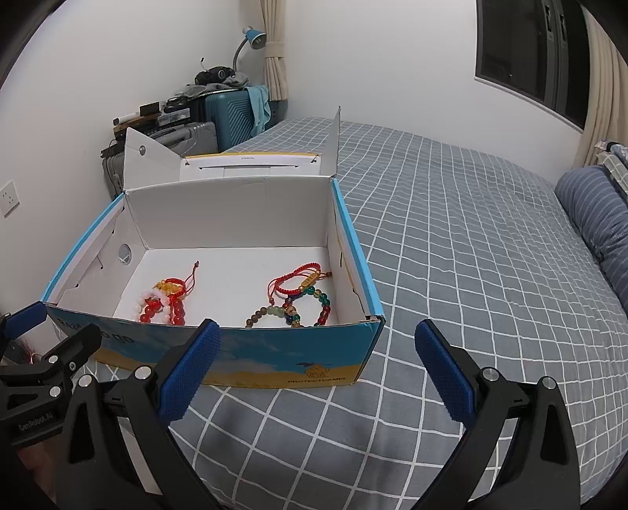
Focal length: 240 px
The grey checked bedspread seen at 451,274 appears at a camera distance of 13.5 inches.
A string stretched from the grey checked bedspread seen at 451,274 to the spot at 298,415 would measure 11.8 inches.
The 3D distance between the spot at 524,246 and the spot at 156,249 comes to 31.7 inches.
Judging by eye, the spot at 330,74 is 38.6 inches from the camera.
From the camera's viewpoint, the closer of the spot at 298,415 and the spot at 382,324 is the spot at 382,324.
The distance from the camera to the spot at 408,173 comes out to 28.9 inches.
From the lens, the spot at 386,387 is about 8.3 inches away.
